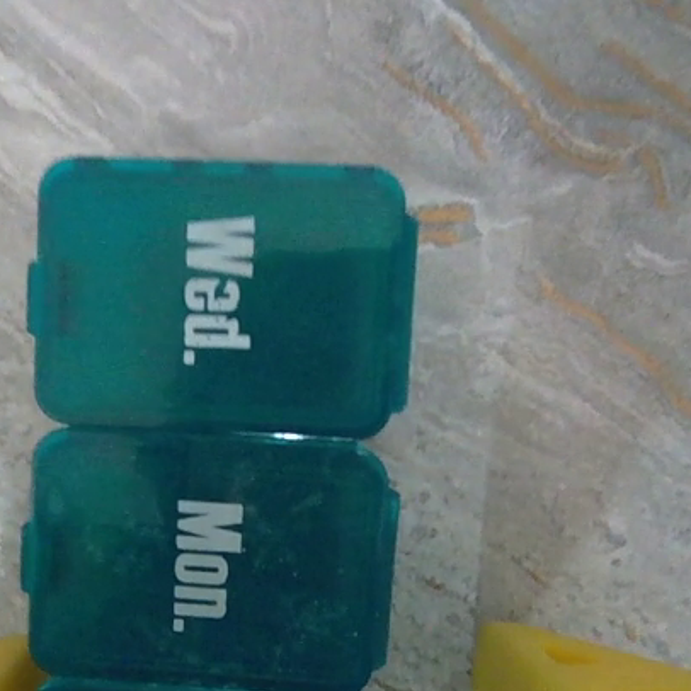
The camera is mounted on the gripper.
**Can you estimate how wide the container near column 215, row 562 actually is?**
Around 27 mm across.

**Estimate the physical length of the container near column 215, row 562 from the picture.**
It's about 39 mm long.

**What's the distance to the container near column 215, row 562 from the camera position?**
I'd estimate 70 mm.

